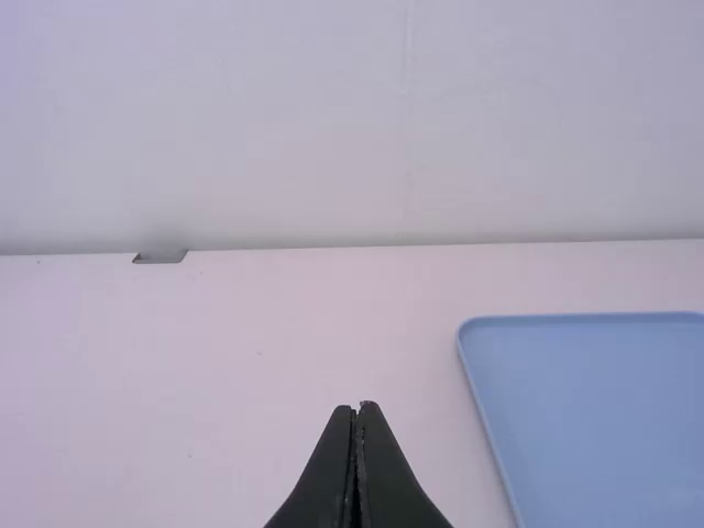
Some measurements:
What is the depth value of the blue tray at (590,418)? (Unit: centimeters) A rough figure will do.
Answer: About 33 centimeters.
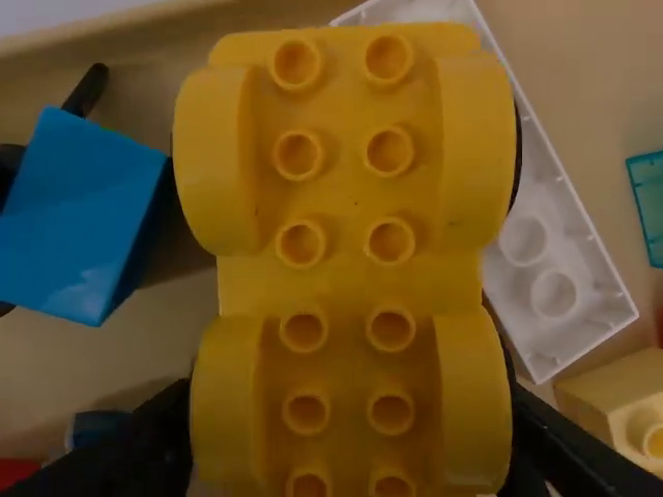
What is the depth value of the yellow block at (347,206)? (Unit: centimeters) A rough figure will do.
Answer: About 7 centimeters.
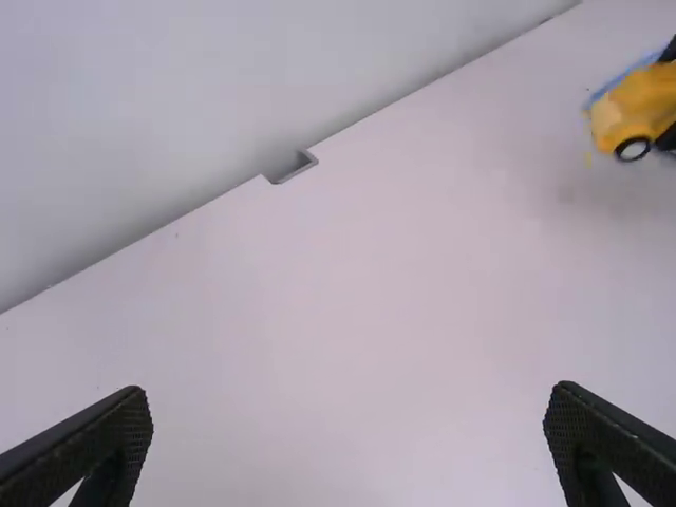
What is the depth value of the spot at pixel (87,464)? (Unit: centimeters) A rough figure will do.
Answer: About 7 centimeters.
